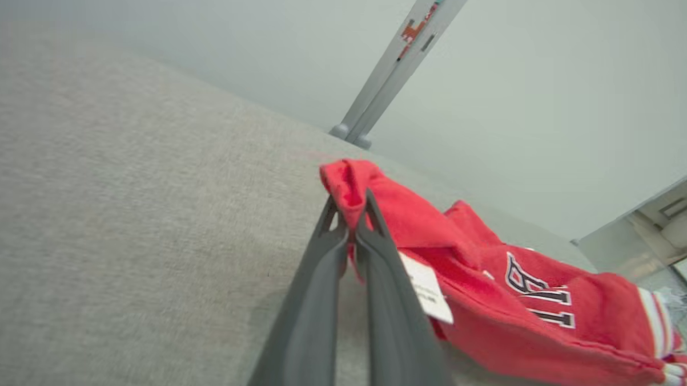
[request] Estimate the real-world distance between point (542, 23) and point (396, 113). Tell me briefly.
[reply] Close to 12.9 in.
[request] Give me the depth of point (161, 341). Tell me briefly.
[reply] 5.3 in from the camera.
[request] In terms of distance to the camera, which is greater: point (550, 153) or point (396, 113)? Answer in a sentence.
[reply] That's point (550, 153).
